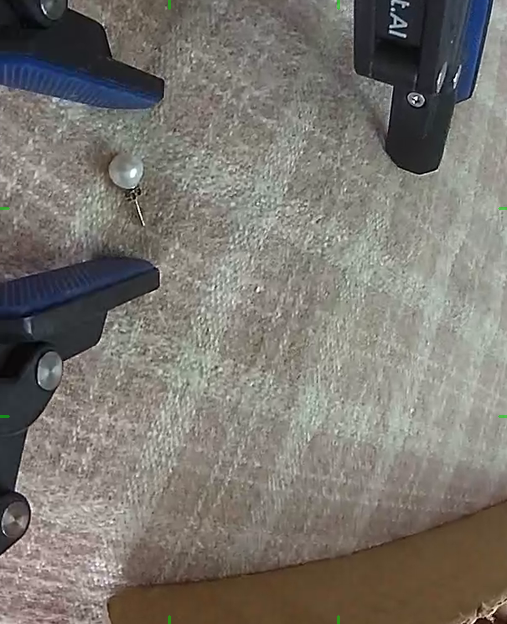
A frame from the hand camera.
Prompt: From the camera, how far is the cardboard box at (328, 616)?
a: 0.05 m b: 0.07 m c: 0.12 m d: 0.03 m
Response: c

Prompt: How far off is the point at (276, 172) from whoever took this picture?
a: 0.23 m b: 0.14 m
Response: b

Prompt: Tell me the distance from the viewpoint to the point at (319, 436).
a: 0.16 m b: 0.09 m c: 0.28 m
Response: a

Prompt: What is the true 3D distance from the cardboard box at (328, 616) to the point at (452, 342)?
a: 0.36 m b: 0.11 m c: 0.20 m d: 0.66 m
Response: b

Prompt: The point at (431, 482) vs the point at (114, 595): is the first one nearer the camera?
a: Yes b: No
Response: b

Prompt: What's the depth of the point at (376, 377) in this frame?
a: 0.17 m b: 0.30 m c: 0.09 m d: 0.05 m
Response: a

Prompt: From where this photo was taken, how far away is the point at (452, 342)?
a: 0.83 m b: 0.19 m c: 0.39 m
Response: b

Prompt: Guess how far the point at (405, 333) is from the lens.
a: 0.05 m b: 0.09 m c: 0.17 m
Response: c

